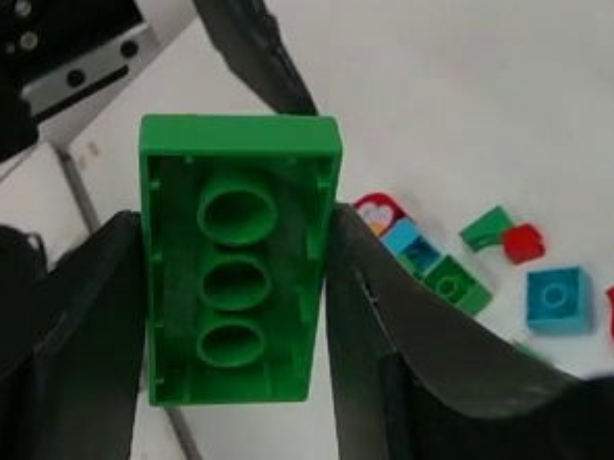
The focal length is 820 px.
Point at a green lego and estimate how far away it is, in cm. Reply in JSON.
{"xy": [237, 185], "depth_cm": 13.0}
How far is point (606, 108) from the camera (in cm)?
52.0
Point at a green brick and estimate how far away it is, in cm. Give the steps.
Pixel: (451, 278)
Edge pixels: (434, 267), (482, 309)
Size in the image = √((482 - 434)² + (309 - 267)²) = 64 px
Actual size ≈ 3.8 cm
Depth = focal length · actual size / size in the image = 820 · 3.8 / 64 = 48.7 cm
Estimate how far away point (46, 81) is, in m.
0.26
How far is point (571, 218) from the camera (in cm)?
49.2
